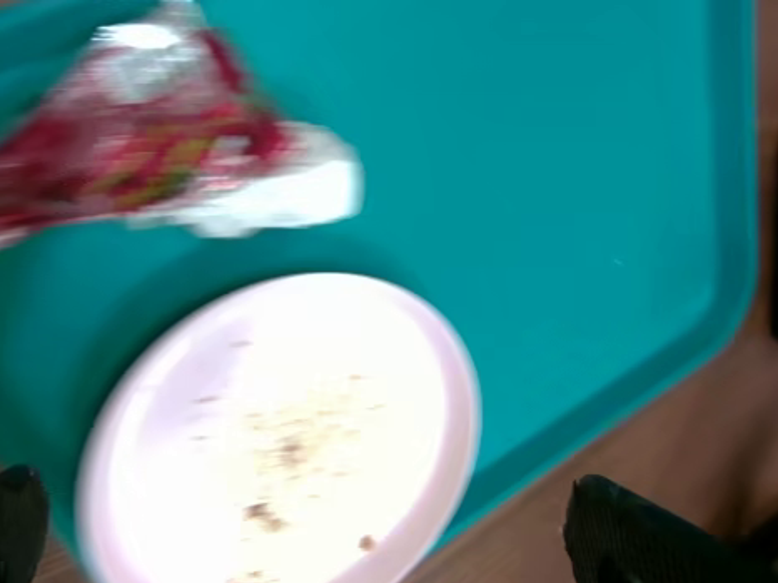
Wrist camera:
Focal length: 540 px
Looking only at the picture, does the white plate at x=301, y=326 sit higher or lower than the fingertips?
higher
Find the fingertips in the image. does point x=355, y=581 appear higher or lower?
lower
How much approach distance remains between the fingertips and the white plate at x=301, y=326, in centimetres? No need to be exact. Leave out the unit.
13
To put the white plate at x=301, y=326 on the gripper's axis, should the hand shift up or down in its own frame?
down
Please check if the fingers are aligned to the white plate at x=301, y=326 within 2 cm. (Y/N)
N
